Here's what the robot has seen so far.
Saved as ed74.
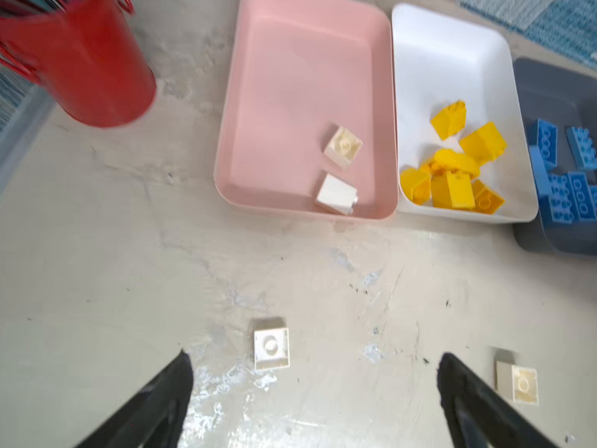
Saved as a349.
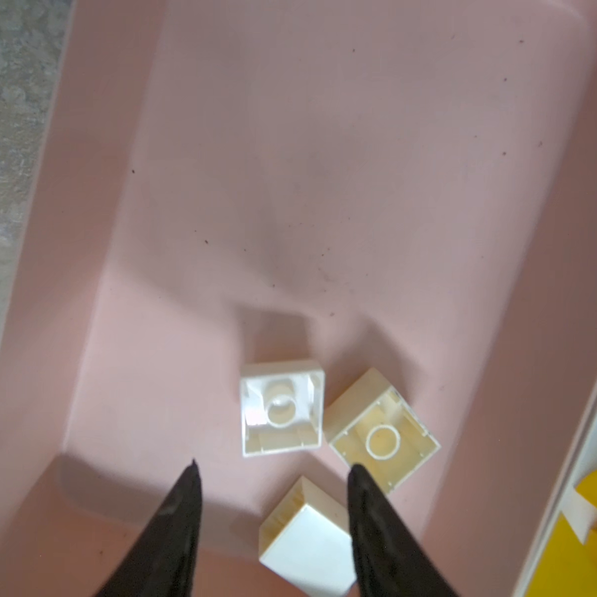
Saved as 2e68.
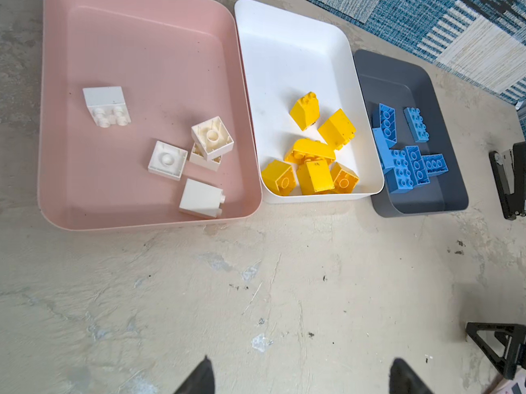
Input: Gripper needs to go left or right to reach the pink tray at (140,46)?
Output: Left.
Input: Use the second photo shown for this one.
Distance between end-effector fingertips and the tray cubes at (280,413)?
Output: 4.3 centimeters.
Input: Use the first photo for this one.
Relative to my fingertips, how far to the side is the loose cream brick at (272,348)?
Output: Left 3.7 centimeters.
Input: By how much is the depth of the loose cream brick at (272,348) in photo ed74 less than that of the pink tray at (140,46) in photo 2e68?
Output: 8.5 centimeters.
